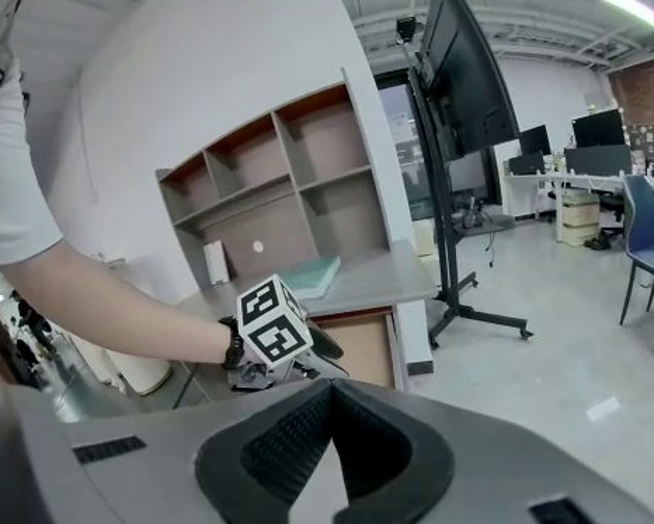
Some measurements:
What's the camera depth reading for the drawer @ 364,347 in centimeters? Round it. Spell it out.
forty-eight centimetres

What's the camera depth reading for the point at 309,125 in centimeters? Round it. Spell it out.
seventy-one centimetres

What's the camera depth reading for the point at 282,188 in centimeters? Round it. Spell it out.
eighty centimetres

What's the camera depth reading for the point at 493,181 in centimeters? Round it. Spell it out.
two hundred seventy-four centimetres

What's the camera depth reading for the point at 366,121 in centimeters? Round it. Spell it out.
sixty-six centimetres

